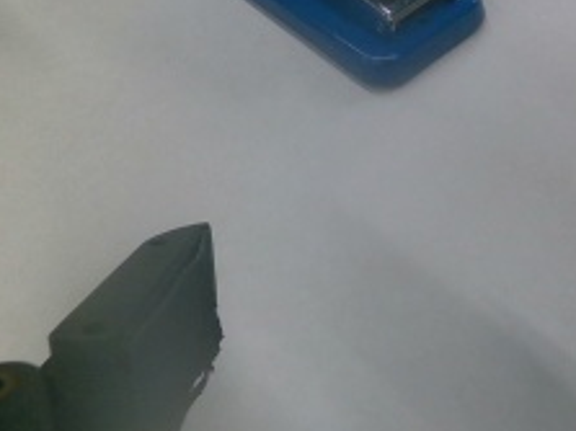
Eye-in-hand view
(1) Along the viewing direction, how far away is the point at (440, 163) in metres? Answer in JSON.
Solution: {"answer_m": 0.155}
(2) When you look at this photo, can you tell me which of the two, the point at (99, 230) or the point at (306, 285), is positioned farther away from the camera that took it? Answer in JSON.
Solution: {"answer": "point at (99, 230)"}
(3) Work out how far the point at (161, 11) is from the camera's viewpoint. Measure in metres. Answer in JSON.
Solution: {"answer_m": 0.215}
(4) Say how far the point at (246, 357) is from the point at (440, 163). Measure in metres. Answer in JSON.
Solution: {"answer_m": 0.074}
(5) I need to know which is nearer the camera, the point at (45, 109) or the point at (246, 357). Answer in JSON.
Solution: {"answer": "point at (246, 357)"}
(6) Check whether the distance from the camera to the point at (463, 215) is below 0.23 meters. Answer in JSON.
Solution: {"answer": true}
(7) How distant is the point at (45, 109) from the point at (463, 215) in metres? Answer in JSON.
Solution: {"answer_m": 0.144}
